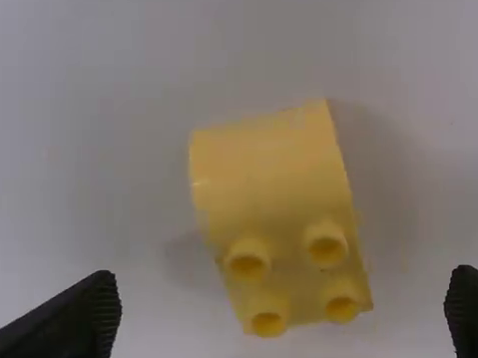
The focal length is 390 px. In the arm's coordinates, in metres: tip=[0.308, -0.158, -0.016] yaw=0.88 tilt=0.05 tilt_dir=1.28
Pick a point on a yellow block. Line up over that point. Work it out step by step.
Yellow block: at (278, 195)
Spot straight below the gripper: (283, 290)
Error right in the image: about -0.001 m
Error up in the image: about 0.029 m
Image right, in the arm's axes = (cos(yaw), sin(yaw)) = (cos(0.88), sin(0.88)) = (0.637, 0.771)
Image up, in the arm's axes = (-sin(yaw), cos(yaw)) = (-0.771, 0.637)
Move = error right * image right + error up * image up = -0.001 * (0.637, 0.771) + 0.029 * (-0.771, 0.637) = (-0.023, 0.018) m
New position = tip + move = (0.308, -0.158) + (-0.023, 0.018) = (0.285, -0.140) m
Length of the move = sqrt((-0.023)^2 + 0.018^2) = 0.029 m
Lined up before the move (within 0.02 m)? 0.029 >= 0.02, so no
